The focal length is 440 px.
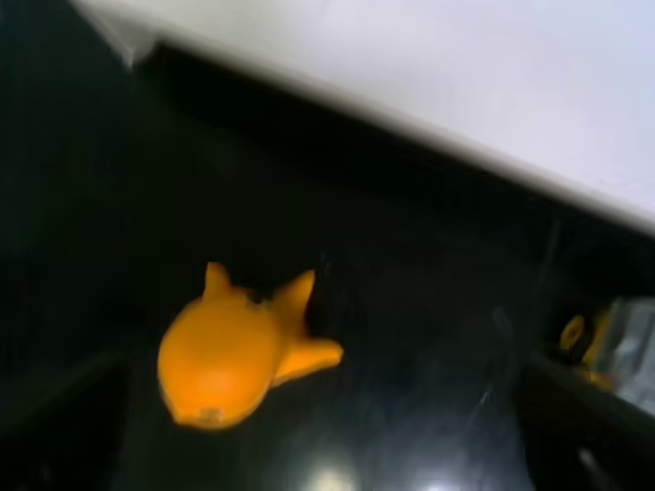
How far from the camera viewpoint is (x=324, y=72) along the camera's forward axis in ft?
0.906

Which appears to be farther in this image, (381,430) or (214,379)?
(381,430)

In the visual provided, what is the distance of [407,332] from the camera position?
32.9cm

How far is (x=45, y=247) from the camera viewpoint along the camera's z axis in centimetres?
35.6

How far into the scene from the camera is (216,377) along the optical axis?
20.4 cm

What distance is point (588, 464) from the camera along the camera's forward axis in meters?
0.078

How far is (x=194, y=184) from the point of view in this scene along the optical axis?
361 mm

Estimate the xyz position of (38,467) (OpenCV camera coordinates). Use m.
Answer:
(-0.050, 0.038, 0.073)

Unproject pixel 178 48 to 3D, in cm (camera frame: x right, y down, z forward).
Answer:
(-13.5, -17.7, 38.8)

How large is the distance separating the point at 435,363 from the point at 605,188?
0.156 meters

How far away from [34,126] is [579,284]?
0.468 metres

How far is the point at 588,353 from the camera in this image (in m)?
0.304

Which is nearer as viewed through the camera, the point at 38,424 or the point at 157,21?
the point at 38,424

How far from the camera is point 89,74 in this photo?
0.387m

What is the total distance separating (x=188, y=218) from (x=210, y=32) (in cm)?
14.2

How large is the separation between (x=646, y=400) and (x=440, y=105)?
0.205 metres
